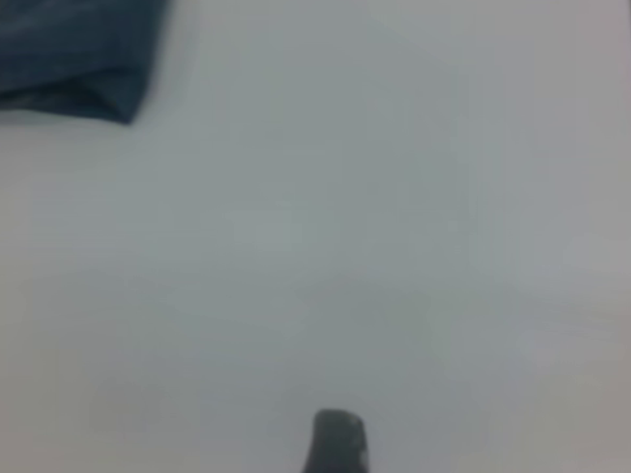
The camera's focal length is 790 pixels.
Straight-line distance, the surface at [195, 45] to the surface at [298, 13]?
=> The straight-line distance between the surface at [195, 45] and the surface at [298, 13] is 8.3 centimeters.
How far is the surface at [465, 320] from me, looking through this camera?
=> The camera's distance to the surface at [465, 320] comes out to 46.8 centimeters.
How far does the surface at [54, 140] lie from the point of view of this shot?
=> The depth at the surface at [54, 140] is 53.8 centimeters.
